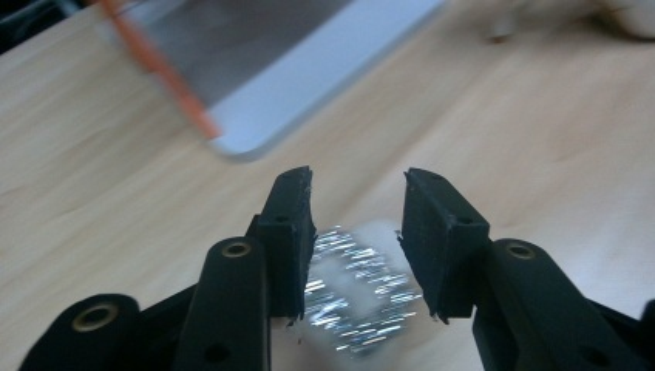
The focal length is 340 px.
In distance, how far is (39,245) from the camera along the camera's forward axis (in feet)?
0.740

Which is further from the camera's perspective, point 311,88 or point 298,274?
point 311,88

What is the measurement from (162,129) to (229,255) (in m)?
0.228

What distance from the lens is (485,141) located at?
0.217 metres

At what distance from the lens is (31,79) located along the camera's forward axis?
1.049ft

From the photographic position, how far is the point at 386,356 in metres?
0.164

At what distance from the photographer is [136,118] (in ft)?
0.894

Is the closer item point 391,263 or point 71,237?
point 391,263

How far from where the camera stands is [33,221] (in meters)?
0.236

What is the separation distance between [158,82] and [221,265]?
278mm

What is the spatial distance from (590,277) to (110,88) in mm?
376

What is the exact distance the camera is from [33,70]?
32.7cm

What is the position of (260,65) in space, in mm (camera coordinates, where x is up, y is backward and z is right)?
(98, -274, -54)

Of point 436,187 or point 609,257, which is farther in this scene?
point 609,257

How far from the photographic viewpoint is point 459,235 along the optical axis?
0.247 feet

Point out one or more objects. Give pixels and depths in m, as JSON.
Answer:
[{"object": "grey two-tier stand", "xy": [309, 76], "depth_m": 0.260}]

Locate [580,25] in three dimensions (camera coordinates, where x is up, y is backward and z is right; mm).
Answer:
(122, -255, 195)

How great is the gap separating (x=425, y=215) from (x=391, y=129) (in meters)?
0.152
